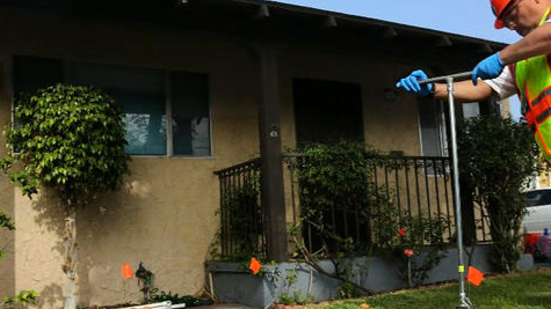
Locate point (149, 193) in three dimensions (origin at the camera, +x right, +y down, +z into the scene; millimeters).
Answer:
(-1446, 451, 5652)

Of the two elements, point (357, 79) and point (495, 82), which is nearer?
point (495, 82)

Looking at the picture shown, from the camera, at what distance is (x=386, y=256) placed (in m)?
5.51

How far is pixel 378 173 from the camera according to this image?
6988mm

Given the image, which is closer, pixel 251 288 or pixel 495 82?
pixel 495 82

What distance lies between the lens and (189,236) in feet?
19.2

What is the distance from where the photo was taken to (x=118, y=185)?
17.4 feet

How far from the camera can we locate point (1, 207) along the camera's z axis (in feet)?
16.2

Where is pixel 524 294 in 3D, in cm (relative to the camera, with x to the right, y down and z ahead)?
(228, 129, 461)

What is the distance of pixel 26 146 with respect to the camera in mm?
4642

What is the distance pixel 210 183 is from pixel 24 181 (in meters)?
2.27

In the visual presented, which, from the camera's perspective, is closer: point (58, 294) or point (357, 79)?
point (58, 294)

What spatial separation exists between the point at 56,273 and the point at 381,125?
4785mm

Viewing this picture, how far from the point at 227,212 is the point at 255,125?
125 cm

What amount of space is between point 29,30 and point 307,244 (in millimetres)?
3893

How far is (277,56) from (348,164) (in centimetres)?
137

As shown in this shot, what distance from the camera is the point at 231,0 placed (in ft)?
15.6

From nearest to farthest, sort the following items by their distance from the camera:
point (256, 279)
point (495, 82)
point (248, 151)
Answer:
point (495, 82) < point (256, 279) < point (248, 151)

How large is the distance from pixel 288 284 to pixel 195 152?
6.89ft

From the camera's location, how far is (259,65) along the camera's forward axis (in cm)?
523

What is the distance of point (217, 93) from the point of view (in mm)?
6296

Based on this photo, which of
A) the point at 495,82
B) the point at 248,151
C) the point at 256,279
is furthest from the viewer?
the point at 248,151

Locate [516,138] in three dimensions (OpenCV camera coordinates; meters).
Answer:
(2.87, -0.19, 6.03)
